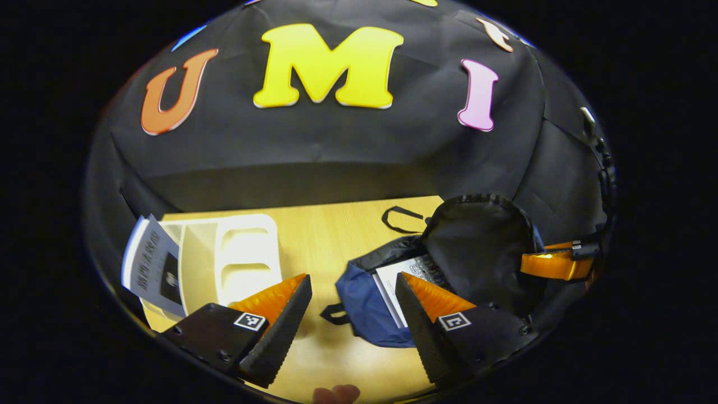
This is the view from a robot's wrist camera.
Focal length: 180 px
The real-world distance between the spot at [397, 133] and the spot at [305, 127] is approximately 24.3 cm.
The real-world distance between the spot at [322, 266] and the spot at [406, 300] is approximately 30.8 cm.
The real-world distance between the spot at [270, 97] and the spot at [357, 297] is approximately 52.8 cm.
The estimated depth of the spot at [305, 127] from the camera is 38.9 cm.
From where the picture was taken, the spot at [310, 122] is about 38.3 cm away.
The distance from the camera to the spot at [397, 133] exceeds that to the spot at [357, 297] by 14.5 cm.
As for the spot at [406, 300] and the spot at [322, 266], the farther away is the spot at [322, 266].
